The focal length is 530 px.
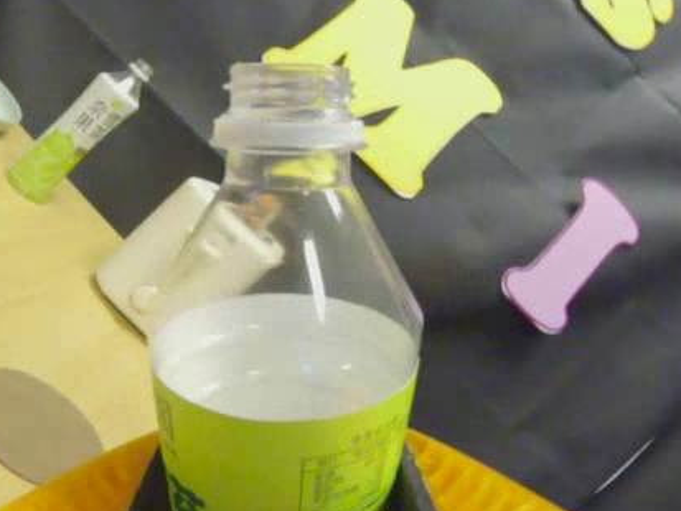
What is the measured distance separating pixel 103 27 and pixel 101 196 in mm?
327

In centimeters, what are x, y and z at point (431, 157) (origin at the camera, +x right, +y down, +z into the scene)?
(14.4, -17.4, 81.2)

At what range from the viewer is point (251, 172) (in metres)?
0.102

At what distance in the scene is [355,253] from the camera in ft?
0.344

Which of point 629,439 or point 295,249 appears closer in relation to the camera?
point 295,249

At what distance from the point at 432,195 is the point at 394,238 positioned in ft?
0.322

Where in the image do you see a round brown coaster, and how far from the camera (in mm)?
(33, 426), 275 mm

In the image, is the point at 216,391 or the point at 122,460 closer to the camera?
the point at 216,391

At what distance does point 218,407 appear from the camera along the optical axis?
9.6 cm

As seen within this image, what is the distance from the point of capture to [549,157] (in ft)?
2.704

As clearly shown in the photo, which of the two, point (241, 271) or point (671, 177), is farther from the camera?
point (671, 177)

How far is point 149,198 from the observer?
0.777 meters

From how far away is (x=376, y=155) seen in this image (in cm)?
80.5

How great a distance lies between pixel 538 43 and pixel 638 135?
0.261m

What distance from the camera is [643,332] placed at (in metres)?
0.859

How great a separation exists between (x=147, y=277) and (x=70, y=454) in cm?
24.0

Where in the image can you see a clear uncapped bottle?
(286, 414)

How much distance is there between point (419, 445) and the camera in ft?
0.441

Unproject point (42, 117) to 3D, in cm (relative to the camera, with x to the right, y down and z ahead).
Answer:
(-47.7, -25.2, 73.2)
